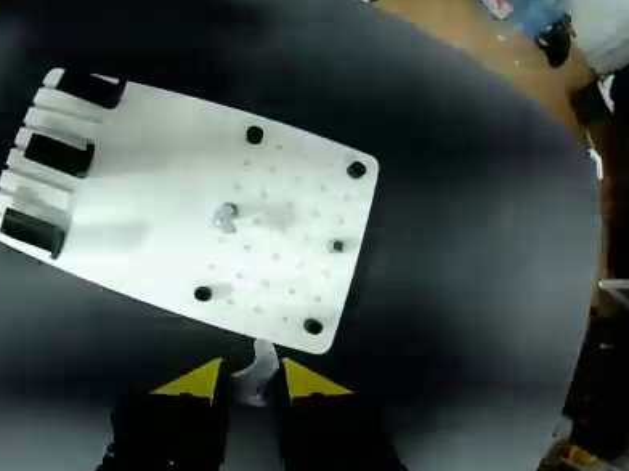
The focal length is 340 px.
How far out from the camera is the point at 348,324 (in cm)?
25.7

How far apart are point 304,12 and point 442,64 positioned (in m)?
0.153

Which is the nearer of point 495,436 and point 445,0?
point 495,436

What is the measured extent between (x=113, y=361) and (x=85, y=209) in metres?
0.117

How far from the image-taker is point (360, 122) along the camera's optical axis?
10.94 inches

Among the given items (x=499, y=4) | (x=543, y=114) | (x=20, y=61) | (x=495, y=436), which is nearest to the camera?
(x=20, y=61)

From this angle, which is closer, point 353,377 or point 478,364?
point 353,377

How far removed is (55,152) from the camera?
18.3cm

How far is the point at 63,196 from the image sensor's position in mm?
203

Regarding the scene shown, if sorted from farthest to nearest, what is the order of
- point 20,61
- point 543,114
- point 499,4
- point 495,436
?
point 499,4 → point 543,114 → point 495,436 → point 20,61

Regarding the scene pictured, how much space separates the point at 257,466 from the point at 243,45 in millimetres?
358

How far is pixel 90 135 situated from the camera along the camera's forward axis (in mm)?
212

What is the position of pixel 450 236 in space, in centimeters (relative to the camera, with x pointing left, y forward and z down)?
(-12.2, 28.9, 0.0)

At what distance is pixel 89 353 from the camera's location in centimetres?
20.4

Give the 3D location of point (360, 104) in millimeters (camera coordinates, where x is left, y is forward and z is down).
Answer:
(-42, 280, -113)

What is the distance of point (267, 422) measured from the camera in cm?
23.4

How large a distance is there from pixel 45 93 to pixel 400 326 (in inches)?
14.21

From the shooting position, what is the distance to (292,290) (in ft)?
0.793

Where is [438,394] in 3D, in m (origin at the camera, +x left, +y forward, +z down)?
(-0.119, 0.274, 0.144)

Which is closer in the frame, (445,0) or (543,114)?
(543,114)

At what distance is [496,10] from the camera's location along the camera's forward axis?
4.395ft

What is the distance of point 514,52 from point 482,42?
26.6 cm

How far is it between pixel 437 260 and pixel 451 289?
30 mm
